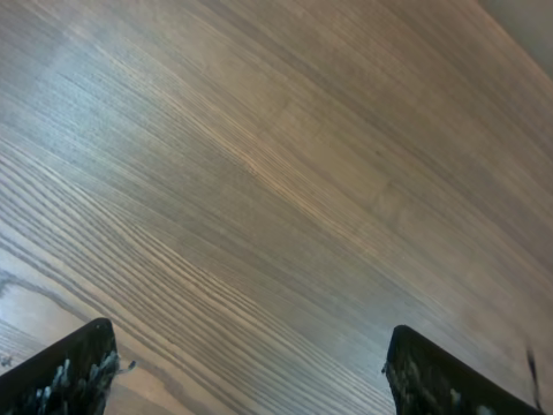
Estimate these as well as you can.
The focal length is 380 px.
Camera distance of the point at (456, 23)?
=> 516 mm
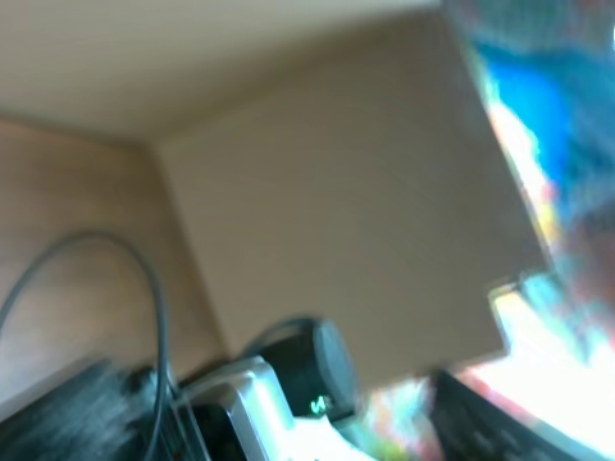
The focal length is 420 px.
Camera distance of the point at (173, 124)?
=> 1006 mm
